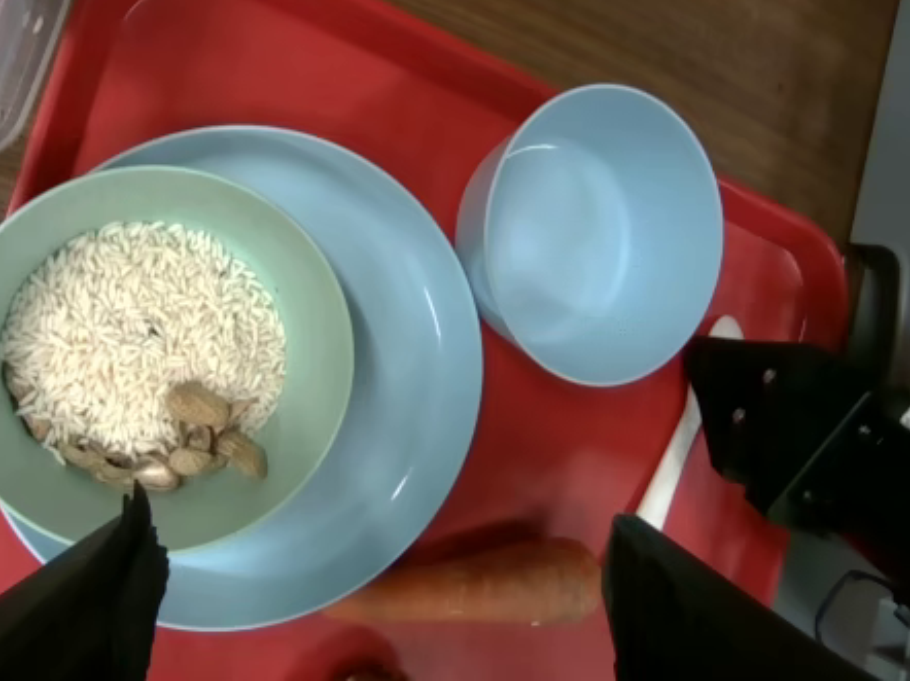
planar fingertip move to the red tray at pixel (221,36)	6 cm left, 6 cm up
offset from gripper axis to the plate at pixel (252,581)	5 cm left, 14 cm down
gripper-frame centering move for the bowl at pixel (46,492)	10 cm left, 7 cm down
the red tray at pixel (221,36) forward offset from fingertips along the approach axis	20 cm
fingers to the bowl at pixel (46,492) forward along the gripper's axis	9 cm
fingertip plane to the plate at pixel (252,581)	12 cm
